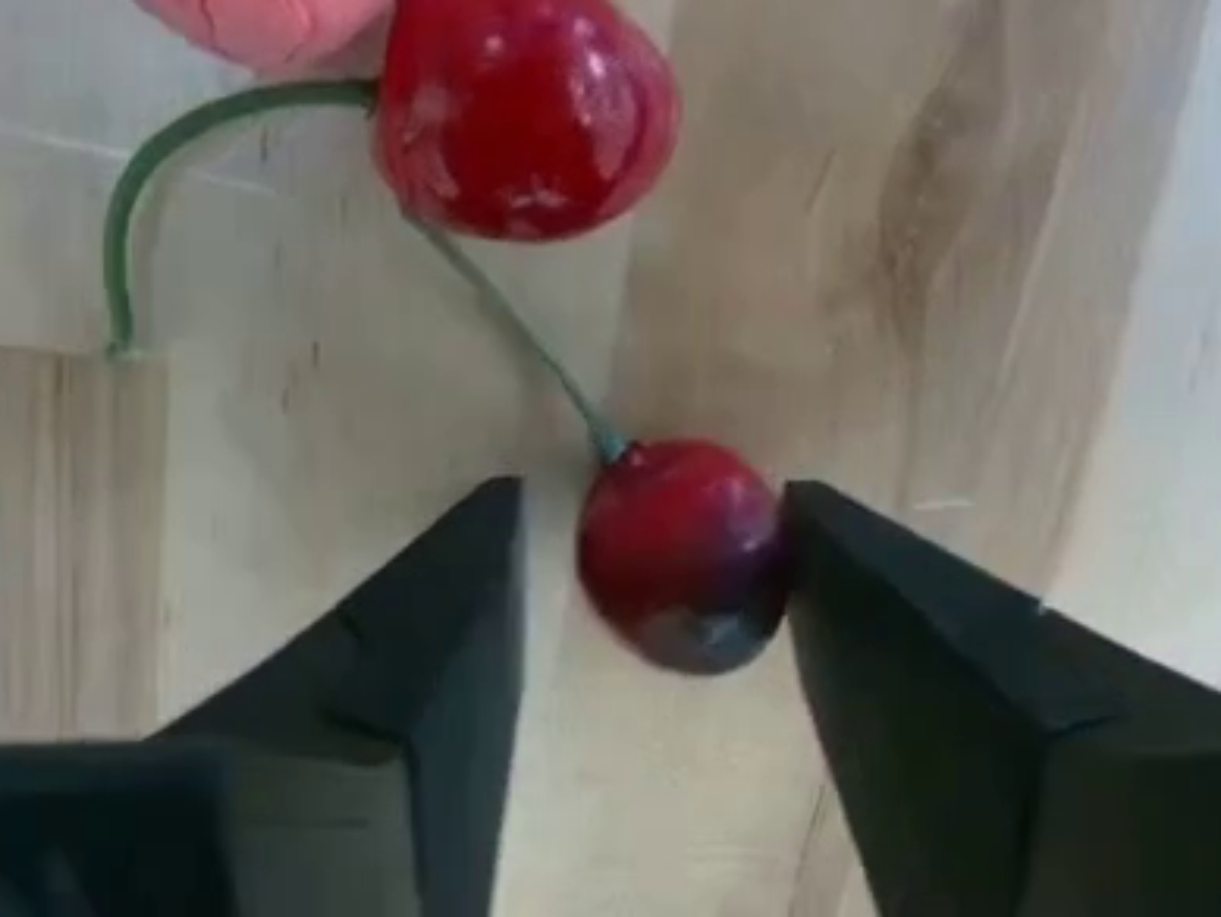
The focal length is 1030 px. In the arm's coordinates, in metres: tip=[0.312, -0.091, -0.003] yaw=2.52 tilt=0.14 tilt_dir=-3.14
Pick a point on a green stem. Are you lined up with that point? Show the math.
Green stem: at (306, 95)
Where the gripper would land: (681, 521)
Gap right in the picture ≈ -0.036 m
Gap up in the picture ≈ 0.044 m
Picture right, in the arm's axes = (cos(yaw), sin(yaw)) = (cos(2.52), sin(2.52)) = (-0.813, 0.582)
Picture up, in the arm's axes = (-sin(yaw), cos(yaw)) = (-0.582, -0.813)
Move = gap right × picture right + gap up × picture up = -0.036 × (-0.813, 0.582) + 0.044 × (-0.582, -0.813) = (0.004, -0.057) m
Goal = tip + move = (0.312, -0.091) + (0.004, -0.057) = (0.316, -0.148) m
Length of the move = √(0.004² + (-0.057)²) = 0.057 m
Lined up (within 0.02 m)? 0.057 ≥ 0.02, so no
